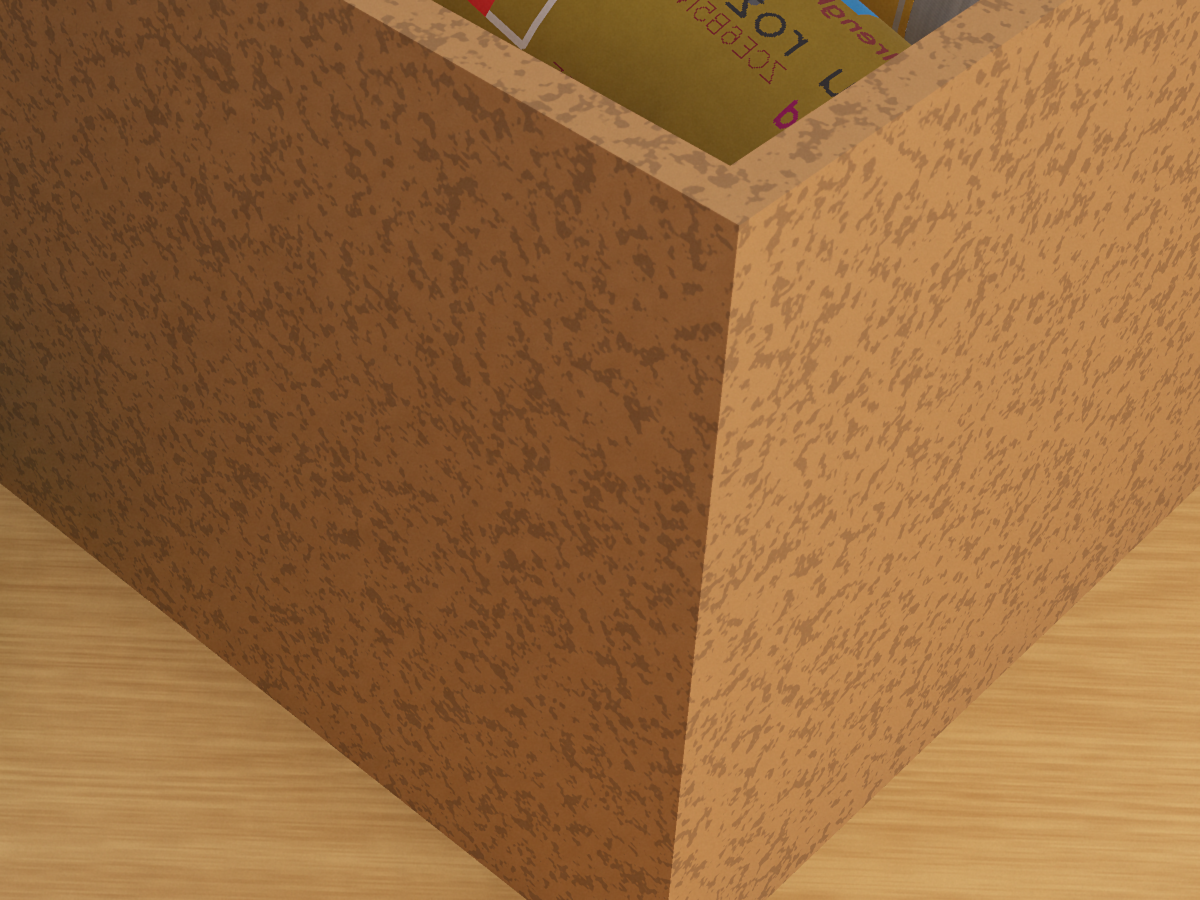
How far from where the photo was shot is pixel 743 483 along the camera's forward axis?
1.041ft

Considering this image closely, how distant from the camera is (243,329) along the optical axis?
1.236ft

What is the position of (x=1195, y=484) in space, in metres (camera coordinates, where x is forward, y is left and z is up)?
(0.493, -0.128, -0.007)

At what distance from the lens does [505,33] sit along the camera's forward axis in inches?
16.49

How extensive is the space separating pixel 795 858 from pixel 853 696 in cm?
3.8

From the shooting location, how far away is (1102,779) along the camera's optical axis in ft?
1.431

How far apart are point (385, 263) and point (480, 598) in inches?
2.40

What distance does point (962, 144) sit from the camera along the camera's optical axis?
31.7 cm

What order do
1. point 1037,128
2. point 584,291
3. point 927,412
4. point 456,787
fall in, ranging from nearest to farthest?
point 584,291, point 1037,128, point 927,412, point 456,787

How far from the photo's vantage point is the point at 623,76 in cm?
40.7

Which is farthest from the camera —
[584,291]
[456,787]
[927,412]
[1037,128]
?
[456,787]

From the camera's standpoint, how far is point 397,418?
0.357 metres

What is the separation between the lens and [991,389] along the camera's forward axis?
0.372 meters

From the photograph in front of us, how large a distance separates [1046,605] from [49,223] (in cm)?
20.5

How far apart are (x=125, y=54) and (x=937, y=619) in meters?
0.170

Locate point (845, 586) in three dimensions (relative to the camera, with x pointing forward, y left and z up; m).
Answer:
(0.366, -0.039, -0.022)

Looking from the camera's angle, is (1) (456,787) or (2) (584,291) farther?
(1) (456,787)

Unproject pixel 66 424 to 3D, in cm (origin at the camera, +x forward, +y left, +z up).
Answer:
(44.4, 10.3, 0.5)

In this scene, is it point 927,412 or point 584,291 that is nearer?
point 584,291

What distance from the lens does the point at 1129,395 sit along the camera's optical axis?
1.405ft

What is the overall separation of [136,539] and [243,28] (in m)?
0.146

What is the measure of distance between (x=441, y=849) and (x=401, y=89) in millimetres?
161
